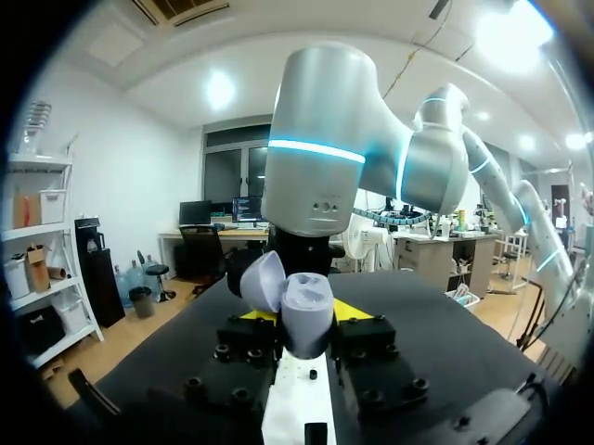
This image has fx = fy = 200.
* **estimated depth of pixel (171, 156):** 92.2 in.
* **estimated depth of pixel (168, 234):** 84.3 in.
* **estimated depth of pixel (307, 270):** 8.1 in.
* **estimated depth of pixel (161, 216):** 87.0 in.
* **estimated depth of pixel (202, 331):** 12.0 in.
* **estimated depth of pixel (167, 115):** 80.1 in.
